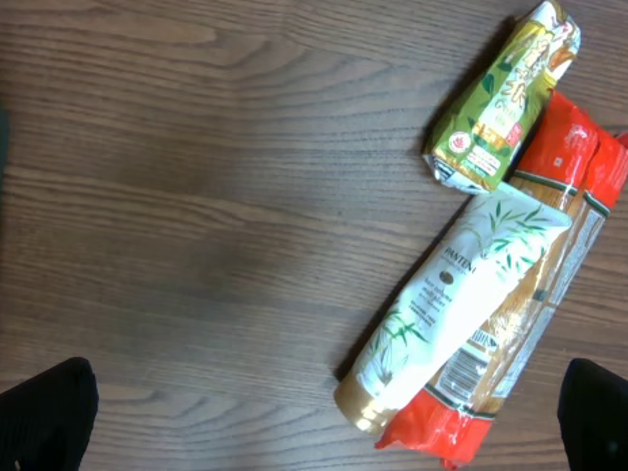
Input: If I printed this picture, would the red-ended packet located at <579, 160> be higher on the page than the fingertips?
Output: Yes.
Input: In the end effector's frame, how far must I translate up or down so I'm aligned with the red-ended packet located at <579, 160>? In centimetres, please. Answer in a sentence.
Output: The gripper's vertical error to the red-ended packet located at <579, 160>, expressed in its own frame, is 2.1 centimetres down.
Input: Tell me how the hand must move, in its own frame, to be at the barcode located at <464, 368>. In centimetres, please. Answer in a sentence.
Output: In the gripper's frame, the offset from the fingertips to the barcode located at <464, 368> is 10.8 centimetres right, 16.6 centimetres down and 17.8 centimetres forward.
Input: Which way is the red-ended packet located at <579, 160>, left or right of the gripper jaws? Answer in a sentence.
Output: For alignment with the red-ended packet located at <579, 160>, the direction of travel is right.
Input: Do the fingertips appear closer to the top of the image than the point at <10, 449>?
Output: Yes.
